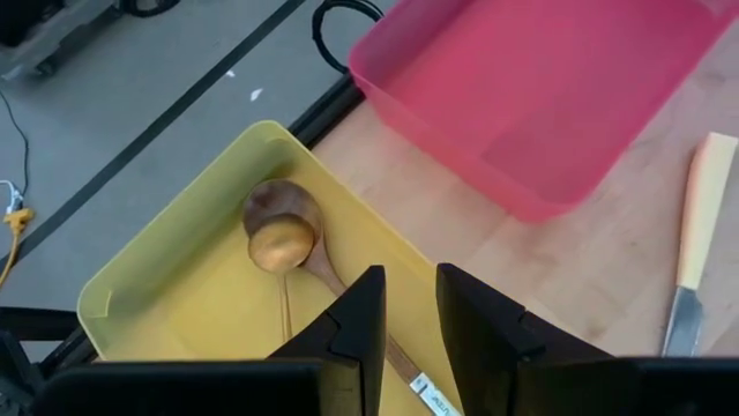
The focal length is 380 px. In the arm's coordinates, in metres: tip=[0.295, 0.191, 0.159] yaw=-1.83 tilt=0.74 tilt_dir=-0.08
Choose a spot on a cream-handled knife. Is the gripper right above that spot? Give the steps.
Cream-handled knife: at (711, 160)
Spot straight below the gripper: (426, 324)
Offset right in the picture ~ 0.196 m
Offset up in the picture ~ 0.101 m
Picture right, in the arm's axes = (cos(yaw), sin(yaw)) = (cos(-1.83), sin(-1.83)) = (-0.256, -0.967)
Picture up, in the arm's axes = (-sin(yaw), cos(yaw)) = (0.967, -0.256)
Move = offset right * picture right + offset up * picture up = 0.196 * (-0.256, -0.967) + 0.101 * (0.967, -0.256) = (0.047, -0.215) m
Target = tip + move = (0.295, 0.191) + (0.047, -0.215) = (0.342, -0.024) m
Length of the move = sqrt(0.047**2 + (-0.215)**2) = 0.220 m
Lined up (within 0.02 m)? 0.220 >= 0.02, so no
